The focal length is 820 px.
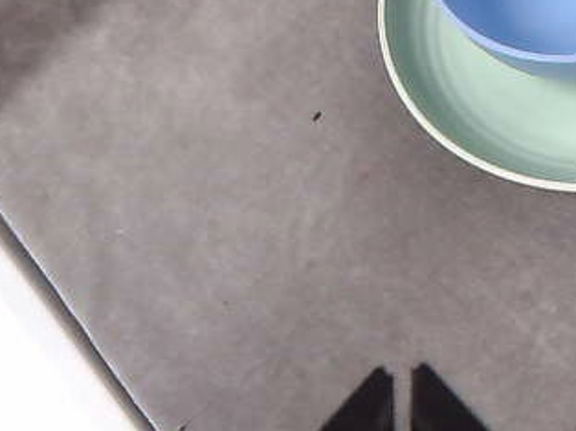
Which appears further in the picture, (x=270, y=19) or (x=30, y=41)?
(x=30, y=41)

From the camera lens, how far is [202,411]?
0.376m

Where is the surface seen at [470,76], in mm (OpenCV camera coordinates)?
(83, -64, 370)

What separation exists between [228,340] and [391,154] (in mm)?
112

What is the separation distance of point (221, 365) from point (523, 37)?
19.9 cm

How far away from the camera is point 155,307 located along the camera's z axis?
40.5cm

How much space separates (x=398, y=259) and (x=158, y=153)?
0.146 m

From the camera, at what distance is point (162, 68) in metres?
0.454

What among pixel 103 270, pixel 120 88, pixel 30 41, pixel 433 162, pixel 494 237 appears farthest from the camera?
pixel 30 41

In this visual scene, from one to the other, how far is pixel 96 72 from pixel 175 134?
2.81 inches

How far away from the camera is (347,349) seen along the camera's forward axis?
355 mm

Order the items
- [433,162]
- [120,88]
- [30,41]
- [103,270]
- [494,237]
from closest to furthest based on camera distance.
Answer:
[494,237] → [433,162] → [103,270] → [120,88] → [30,41]

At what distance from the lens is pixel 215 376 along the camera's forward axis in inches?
14.90

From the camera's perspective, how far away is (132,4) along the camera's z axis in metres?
0.479

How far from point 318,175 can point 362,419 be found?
0.290m

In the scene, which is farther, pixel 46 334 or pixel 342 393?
pixel 46 334

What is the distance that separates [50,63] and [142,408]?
8.35 inches

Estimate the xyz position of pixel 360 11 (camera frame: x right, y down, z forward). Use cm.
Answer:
(3.6, -10.2, 41.2)

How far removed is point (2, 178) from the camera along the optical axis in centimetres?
47.5

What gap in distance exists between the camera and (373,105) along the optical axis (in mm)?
391

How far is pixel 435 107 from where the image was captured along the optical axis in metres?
0.366

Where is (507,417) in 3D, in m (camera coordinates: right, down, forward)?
(0.085, 0.079, 0.316)

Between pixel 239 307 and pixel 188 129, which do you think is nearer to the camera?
pixel 239 307
